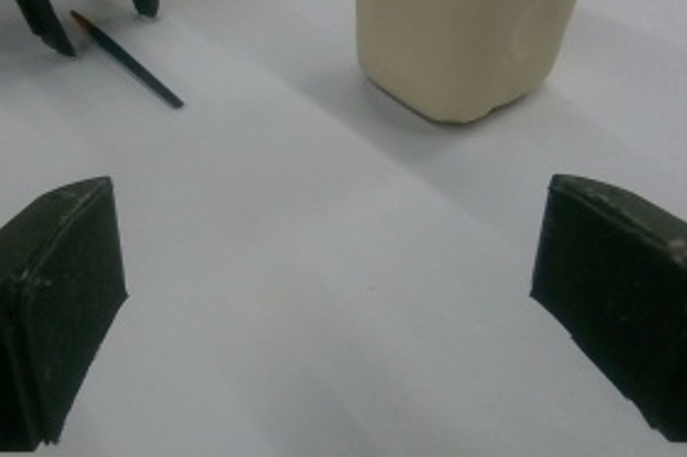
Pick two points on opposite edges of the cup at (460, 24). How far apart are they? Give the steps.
Actual size ≈ 9.5 cm
Edges: (356, 24), (565, 24)
Size in the image = 565 - 356 = 209 px
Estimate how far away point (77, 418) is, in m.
0.175
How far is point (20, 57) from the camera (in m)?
0.338
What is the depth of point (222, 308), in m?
0.199
